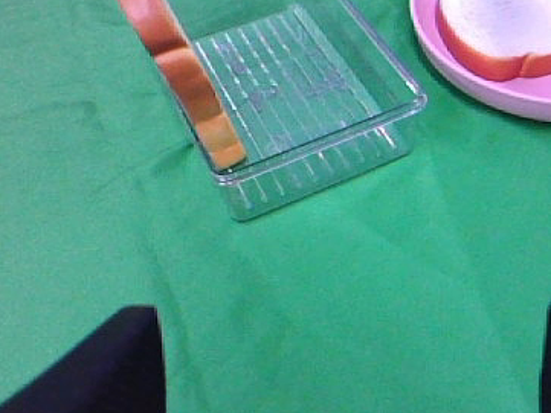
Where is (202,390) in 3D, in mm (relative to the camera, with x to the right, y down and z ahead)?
(-36, 92, 389)

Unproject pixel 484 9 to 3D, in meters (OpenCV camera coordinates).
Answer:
(0.144, -0.136, 0.504)

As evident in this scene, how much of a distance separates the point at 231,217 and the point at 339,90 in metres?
0.121

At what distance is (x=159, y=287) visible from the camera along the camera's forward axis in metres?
0.429

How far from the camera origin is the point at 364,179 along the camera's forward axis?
18.07 inches

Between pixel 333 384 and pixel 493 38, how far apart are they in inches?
9.99

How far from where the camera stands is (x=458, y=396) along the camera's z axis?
0.370m

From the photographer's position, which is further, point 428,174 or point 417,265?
point 428,174

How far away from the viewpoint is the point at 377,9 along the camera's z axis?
55.7 cm

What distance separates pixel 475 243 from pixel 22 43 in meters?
0.367

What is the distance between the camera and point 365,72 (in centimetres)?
49.8

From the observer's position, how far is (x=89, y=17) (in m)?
0.588

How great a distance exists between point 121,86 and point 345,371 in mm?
266

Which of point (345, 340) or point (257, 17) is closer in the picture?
point (345, 340)

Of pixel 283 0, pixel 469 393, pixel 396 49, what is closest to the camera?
pixel 469 393

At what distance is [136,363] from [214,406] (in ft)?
0.937

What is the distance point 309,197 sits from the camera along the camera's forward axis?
455 mm

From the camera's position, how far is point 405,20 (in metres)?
0.545

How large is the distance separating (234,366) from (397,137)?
0.546 feet

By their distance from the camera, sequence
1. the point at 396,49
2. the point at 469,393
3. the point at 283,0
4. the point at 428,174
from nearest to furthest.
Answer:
the point at 469,393, the point at 428,174, the point at 396,49, the point at 283,0

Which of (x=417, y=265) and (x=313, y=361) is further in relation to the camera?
(x=417, y=265)

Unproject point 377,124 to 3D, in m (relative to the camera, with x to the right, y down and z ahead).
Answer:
(0.058, -0.047, 0.425)

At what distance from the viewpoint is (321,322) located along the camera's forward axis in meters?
0.403
